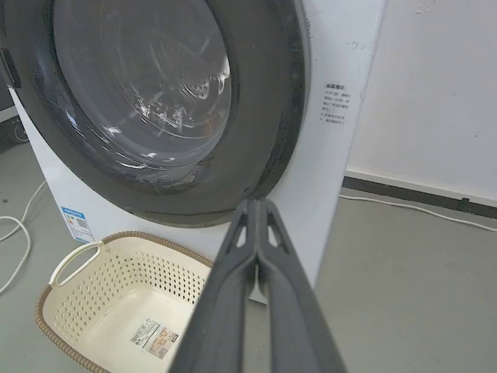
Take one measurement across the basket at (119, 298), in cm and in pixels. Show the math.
Physical size ≈ 26.1 cm
Edge pixels: (88, 369), (148, 234)
Size in pixels = √((148 − 88)² + (369 − 234)²) = 148 px
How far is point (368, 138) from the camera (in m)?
0.901
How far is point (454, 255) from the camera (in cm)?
78.3
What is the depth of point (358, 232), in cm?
85.4
